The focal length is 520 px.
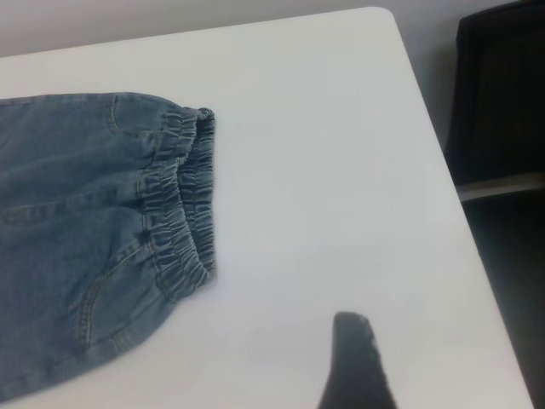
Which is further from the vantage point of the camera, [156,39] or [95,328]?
[156,39]

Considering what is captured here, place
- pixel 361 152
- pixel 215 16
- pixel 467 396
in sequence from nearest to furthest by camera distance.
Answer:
pixel 467 396
pixel 361 152
pixel 215 16

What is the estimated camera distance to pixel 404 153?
539mm

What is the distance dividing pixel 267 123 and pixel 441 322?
28.3cm

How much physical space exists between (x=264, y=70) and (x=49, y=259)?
32.9 cm

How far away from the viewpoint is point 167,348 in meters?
0.442

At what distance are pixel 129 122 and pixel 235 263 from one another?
0.770 feet

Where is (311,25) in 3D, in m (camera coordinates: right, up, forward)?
(0.056, 0.238, 0.678)

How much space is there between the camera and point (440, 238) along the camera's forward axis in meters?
0.477

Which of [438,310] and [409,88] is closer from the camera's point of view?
[438,310]

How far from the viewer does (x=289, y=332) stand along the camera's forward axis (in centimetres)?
43.9

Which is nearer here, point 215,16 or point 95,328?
point 95,328

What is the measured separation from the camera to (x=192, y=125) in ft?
1.926

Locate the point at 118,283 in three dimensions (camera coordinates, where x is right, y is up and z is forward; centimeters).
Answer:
(-13.7, -6.9, 47.8)

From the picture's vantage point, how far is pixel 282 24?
2.252 feet

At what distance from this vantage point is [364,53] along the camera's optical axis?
0.636m

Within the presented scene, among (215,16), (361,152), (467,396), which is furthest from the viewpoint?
(215,16)

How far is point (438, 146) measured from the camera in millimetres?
538

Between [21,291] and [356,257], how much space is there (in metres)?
0.310

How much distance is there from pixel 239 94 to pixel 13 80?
0.998ft

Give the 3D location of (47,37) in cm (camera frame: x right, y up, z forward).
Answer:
(-31.7, 24.6, 75.3)

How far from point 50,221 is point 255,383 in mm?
269

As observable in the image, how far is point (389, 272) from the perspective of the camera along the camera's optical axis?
1.514ft
